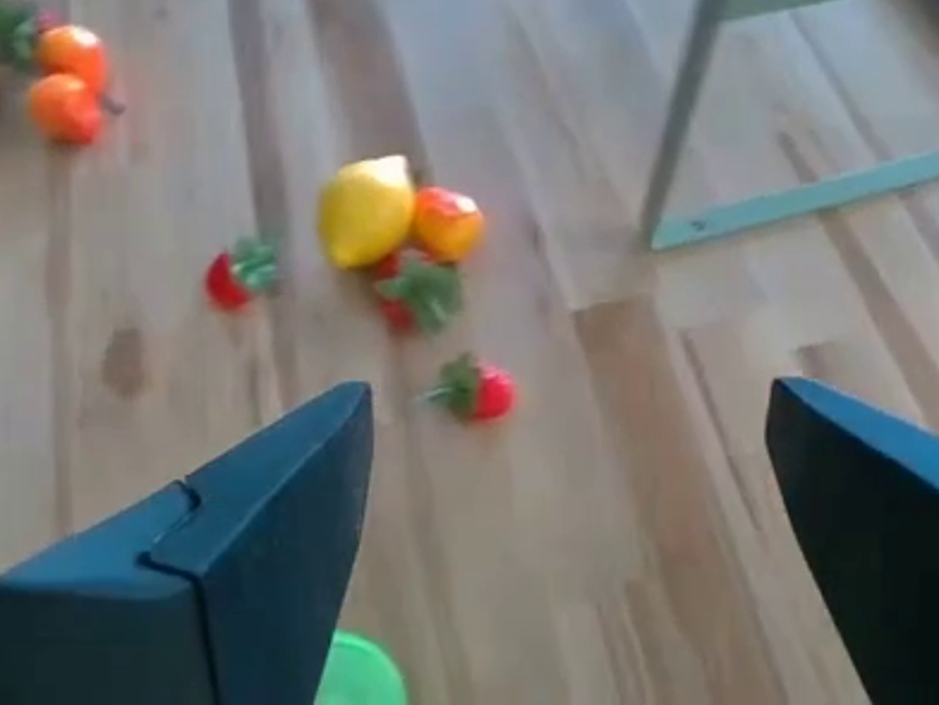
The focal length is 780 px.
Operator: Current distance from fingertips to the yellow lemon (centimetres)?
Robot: ~24.8 centimetres
